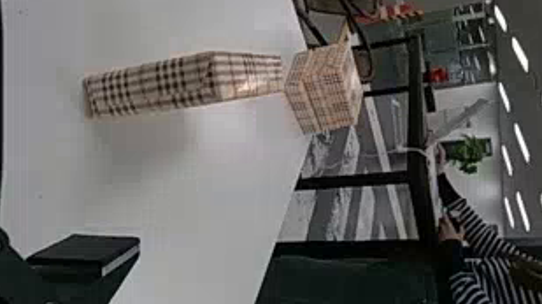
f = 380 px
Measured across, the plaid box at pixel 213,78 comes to 29mm.
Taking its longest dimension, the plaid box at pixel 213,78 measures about 139mm.
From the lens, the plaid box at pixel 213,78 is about 225mm away.
